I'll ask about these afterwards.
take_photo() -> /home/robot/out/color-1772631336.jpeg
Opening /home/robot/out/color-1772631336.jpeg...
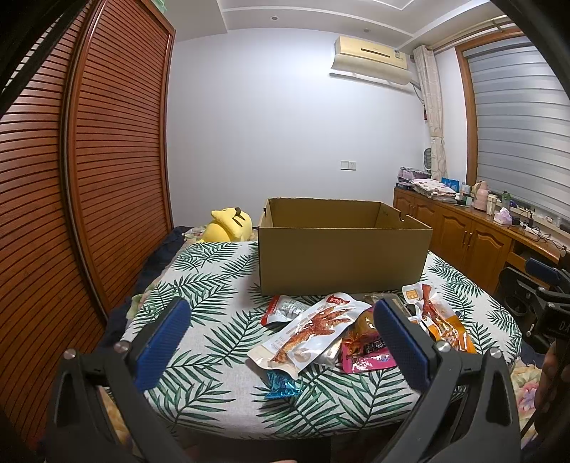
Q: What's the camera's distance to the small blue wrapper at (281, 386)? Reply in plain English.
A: From the lens, the small blue wrapper at (281, 386) is about 17.9 cm away.
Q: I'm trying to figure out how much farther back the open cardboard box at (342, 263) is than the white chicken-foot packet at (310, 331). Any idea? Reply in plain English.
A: The depth of the open cardboard box at (342, 263) minus the depth of the white chicken-foot packet at (310, 331) comes out to 9.0 cm.
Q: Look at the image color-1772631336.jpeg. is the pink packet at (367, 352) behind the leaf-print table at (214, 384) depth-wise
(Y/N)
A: Y
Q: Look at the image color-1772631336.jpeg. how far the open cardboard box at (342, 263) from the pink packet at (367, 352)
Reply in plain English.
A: The real-world distance between the open cardboard box at (342, 263) and the pink packet at (367, 352) is approximately 14.9 cm.
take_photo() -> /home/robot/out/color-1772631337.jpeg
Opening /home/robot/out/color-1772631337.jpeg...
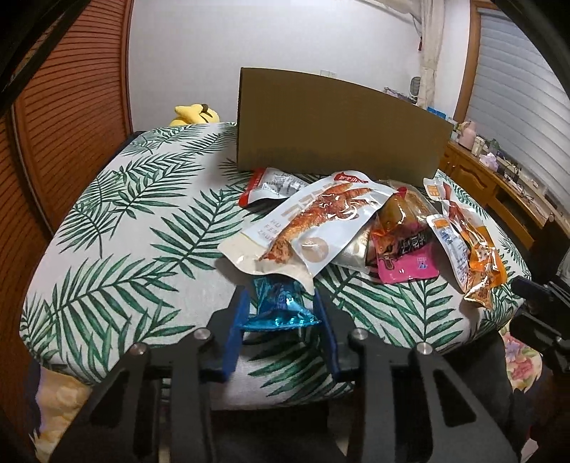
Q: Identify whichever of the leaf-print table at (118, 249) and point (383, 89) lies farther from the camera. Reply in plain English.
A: As for the leaf-print table at (118, 249) and point (383, 89), the farther away is point (383, 89).
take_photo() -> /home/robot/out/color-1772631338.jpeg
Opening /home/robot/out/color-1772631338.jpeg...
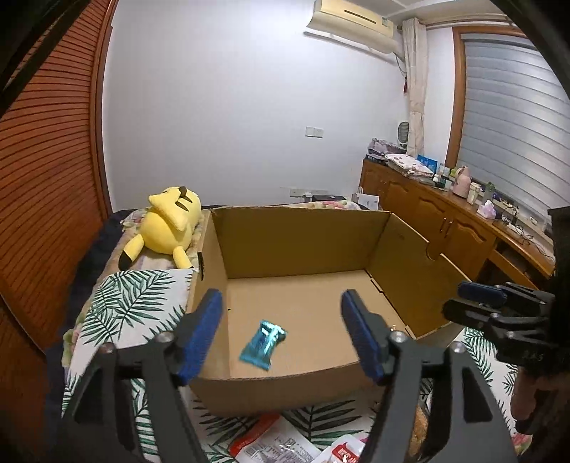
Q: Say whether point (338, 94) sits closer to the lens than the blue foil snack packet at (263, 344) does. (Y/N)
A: N
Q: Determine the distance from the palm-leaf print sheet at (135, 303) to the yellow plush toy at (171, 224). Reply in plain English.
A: Between the palm-leaf print sheet at (135, 303) and the yellow plush toy at (171, 224), the distance is 53.2 cm.
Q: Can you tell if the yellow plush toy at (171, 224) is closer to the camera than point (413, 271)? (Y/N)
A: N
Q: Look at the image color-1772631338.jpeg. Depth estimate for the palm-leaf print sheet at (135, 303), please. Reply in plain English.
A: The camera sees the palm-leaf print sheet at (135, 303) at a depth of 27.2 cm.
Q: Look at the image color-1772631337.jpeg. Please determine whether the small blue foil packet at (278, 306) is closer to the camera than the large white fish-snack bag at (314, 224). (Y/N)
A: Y
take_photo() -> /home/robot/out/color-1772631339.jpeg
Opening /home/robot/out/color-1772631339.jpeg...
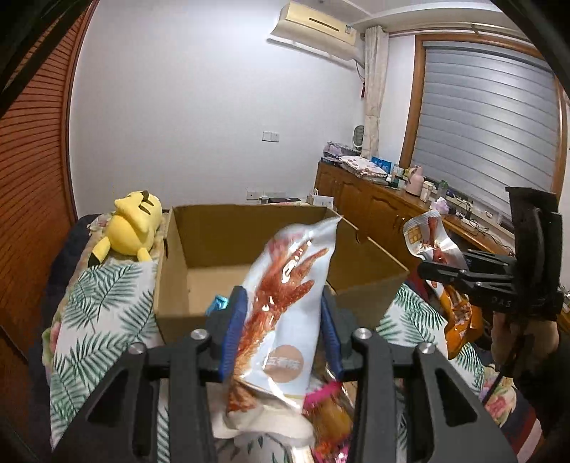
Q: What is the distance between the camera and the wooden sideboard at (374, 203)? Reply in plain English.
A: The distance from the camera to the wooden sideboard at (374, 203) is 163.7 cm.
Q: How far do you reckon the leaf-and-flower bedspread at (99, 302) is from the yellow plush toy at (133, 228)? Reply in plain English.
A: Taking depth into account, the leaf-and-flower bedspread at (99, 302) and the yellow plush toy at (133, 228) are 55.8 cm apart.
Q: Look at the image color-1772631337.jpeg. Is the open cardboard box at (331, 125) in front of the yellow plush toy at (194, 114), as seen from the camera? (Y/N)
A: Y
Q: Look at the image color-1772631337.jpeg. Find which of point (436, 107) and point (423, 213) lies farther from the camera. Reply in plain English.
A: Comparing how far point (436, 107) and point (423, 213) are from the camera, the farther is point (436, 107).
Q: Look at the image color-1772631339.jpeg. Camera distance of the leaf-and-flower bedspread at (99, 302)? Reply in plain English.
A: Relative to the camera, the leaf-and-flower bedspread at (99, 302) sits at a depth of 25.5 cm.
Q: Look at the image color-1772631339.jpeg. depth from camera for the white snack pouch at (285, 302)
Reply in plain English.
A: Measured from the camera, the white snack pouch at (285, 302) is 12.0 cm away.
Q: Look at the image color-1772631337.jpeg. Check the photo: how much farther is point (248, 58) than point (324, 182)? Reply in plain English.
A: The depth gap between point (324, 182) and the farther point (248, 58) is 120.6 cm.
